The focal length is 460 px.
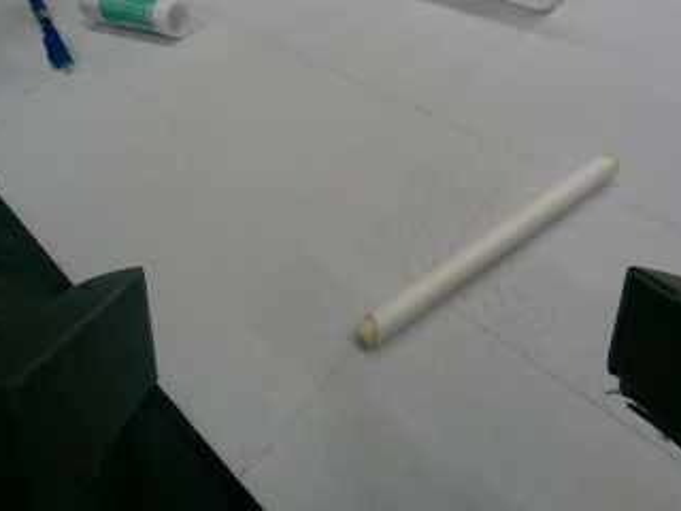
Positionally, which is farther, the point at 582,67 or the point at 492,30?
the point at 492,30

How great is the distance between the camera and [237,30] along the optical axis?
34.2 cm

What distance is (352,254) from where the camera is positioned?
223 mm

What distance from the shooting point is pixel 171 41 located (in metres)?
0.348

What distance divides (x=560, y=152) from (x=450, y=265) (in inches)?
3.71

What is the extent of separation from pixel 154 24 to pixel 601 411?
36.6 cm

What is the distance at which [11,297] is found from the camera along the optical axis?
238 mm

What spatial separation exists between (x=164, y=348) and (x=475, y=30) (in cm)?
26.9

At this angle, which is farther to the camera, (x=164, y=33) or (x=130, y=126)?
(x=164, y=33)

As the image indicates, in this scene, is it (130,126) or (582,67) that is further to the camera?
(130,126)

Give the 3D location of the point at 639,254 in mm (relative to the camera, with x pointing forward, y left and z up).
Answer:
(201, -130, 0)

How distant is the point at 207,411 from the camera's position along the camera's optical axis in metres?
0.192

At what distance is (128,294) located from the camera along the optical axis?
0.260 feet

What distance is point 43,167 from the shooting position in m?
0.290

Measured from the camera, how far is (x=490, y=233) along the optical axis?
0.686 feet

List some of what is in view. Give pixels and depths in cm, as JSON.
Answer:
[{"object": "white stick", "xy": [488, 250], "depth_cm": 20.6}]

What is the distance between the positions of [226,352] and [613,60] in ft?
0.884

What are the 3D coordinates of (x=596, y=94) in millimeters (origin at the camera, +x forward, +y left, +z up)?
(256, -142, 89)
